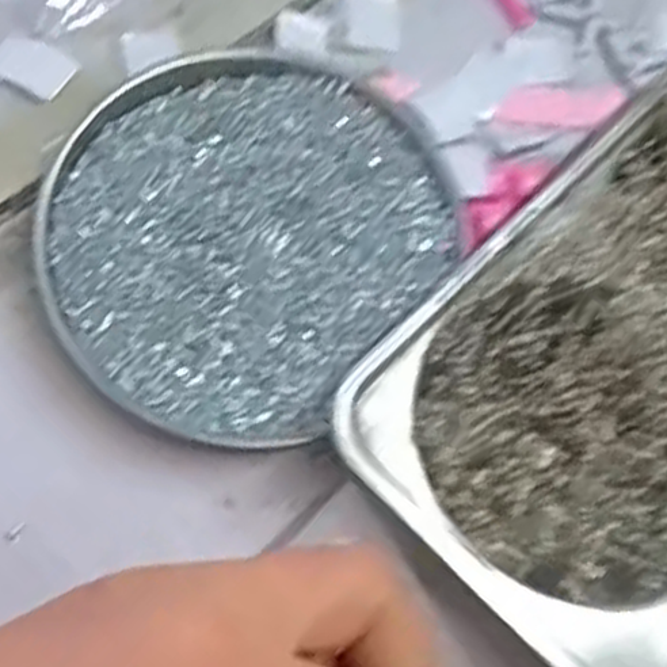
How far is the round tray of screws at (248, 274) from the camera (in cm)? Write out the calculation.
Endpoints: (31, 249), (466, 249)
Physical size ~ 14.5 cm
Size in the image = 466 - 31 = 435 px
Focal length ~ 1030 px
Depth = focal length * physical size / size in the image = 1030 * 14.5 / 435 = 34.3 cm
